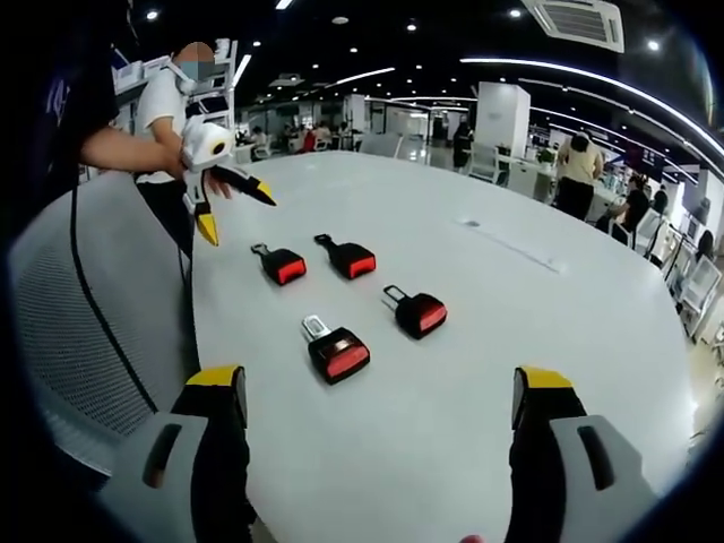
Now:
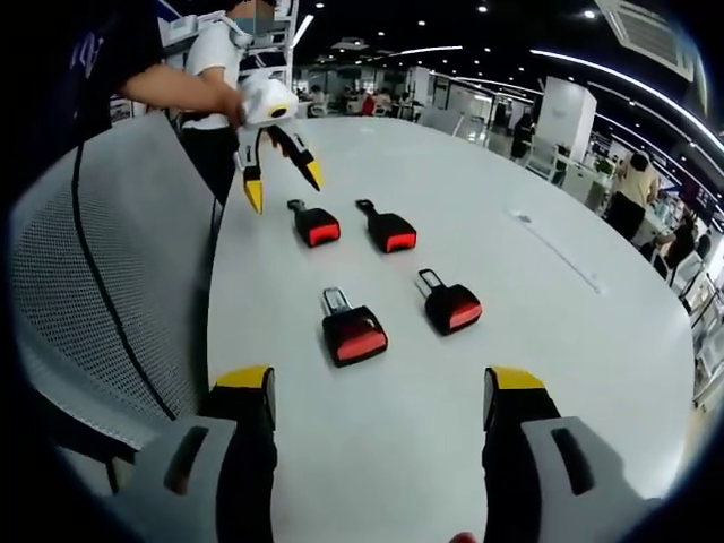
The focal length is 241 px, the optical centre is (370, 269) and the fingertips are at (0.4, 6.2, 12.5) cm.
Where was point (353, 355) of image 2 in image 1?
[341, 370]
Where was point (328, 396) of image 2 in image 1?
[325, 412]
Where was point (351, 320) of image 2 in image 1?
[332, 341]
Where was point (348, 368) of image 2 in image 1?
[340, 384]
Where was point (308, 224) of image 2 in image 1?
[275, 265]
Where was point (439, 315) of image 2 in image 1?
[409, 322]
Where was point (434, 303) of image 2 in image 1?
[403, 314]
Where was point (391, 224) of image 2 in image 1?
[351, 252]
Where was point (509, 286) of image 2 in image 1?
[469, 286]
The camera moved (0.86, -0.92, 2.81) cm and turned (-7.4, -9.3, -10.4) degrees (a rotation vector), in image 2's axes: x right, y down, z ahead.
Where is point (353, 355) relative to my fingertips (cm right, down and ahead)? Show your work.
Match in image 1: (341, 370)
Lens distortion: too large to triangulate
Estimated depth ≈ 19.8 cm
Right of the camera ≈ -1.4 cm
Down from the camera ≈ 7.4 cm
Offset = (right, down, depth) - fingertips = (-1.4, 7.4, 19.8) - (0.4, 6.2, 12.5) = (-1.8, 1.2, 7.3) cm
Would closing now pinch that exact spot? no
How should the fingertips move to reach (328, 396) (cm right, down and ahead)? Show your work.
Match in image 1: (325, 412)
Lens distortion: too large to triangulate
Estimated depth ≈ 18.3 cm
Right of the camera ≈ -3.5 cm
Down from the camera ≈ 10.8 cm
Offset = (right, down, depth) - fingertips = (-3.5, 10.8, 18.3) - (0.4, 6.2, 12.5) = (-3.9, 4.6, 5.8) cm
Would closing now pinch that exact spot? no
